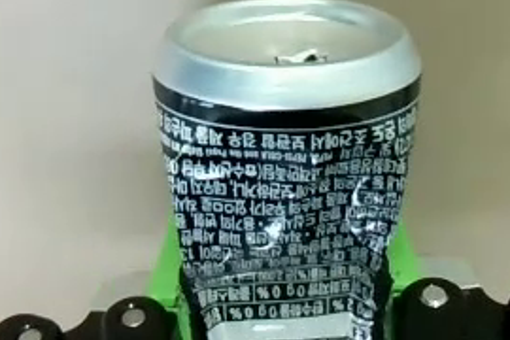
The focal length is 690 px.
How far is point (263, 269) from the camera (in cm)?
11.9
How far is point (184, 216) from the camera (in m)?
0.119
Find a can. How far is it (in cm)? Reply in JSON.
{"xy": [286, 95], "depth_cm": 11.0}
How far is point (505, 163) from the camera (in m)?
0.169
